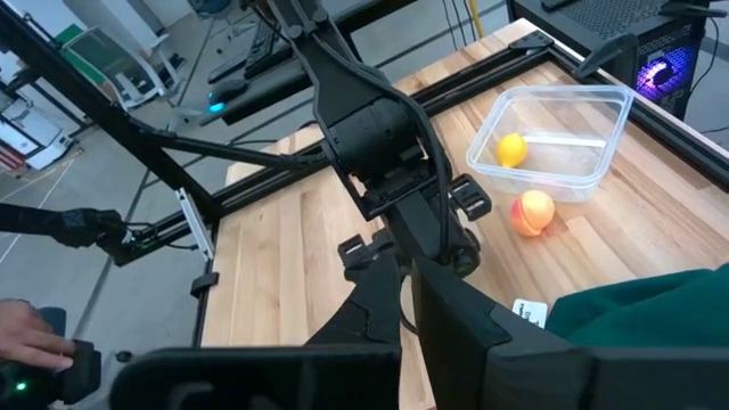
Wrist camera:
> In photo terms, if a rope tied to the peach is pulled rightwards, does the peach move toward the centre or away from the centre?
Away from the centre
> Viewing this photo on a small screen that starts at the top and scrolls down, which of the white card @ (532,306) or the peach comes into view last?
The white card
